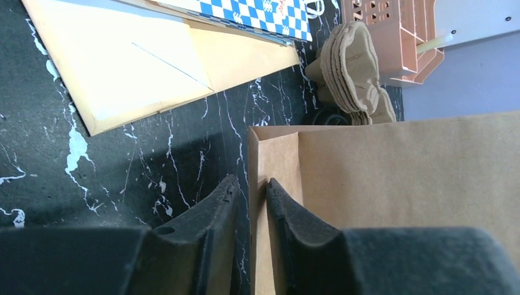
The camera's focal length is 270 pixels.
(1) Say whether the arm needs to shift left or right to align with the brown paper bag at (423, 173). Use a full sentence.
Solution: To reach the brown paper bag at (423, 173), the hand has to go right.
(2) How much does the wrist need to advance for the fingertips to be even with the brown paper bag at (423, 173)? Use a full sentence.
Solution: The forward distance from the fingertips along the tool axis to the brown paper bag at (423, 173) is 1.1 cm.
